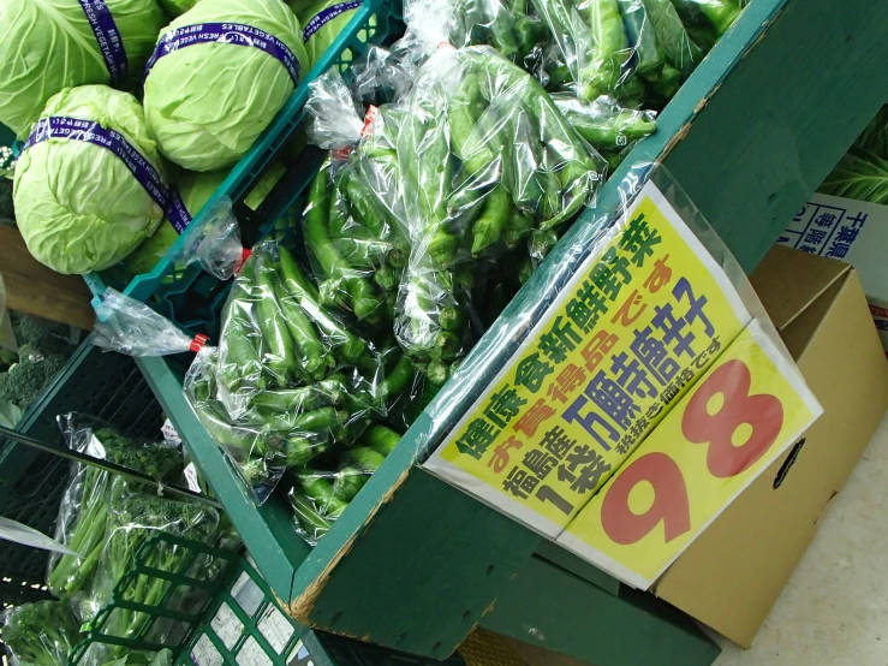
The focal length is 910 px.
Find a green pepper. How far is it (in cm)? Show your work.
Location: (332, 256)
Edges: (311, 184), (363, 317)
Span in pixels = sqrt((363 - 311)**2 + (317 - 184)**2) = 143 px
Real span ~ 13.5 cm
Distance from the camera = focal length * real span / span in pixels = 910 * 13.5 / 143 = 85.9 cm
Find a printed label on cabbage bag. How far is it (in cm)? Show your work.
Location: (227, 39)
Edges: (161, 37), (294, 54)
Span in pixels = sqrt((294 - 161)**2 + (54 - 37)**2) = 134 px
Real span ~ 13.8 cm
Distance from the camera = focal length * real span / span in pixels = 910 * 13.8 / 134 = 93.7 cm
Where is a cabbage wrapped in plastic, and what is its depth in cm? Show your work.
Location: (88, 182)
Edges: (73, 273), (102, 85)
Span in pixels = sqrt((102 - 73)**2 + (273 - 85)**2) = 190 px
Real span ~ 19.9 cm
Distance from the camera = focal length * real span / span in pixels = 910 * 19.9 / 190 = 95.3 cm
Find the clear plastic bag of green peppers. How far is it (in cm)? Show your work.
Location: (477, 186)
Edges: (429, 376), (508, 61)
Span in pixels = sqrt((508 - 429)**2 + (376 - 61)**2) = 325 px
Real span ~ 26.7 cm
Distance from the camera = focal length * real span / span in pixels = 910 * 26.7 / 325 = 74.8 cm
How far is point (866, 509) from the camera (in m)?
1.266
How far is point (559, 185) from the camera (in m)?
0.717
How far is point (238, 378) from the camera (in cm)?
84.6
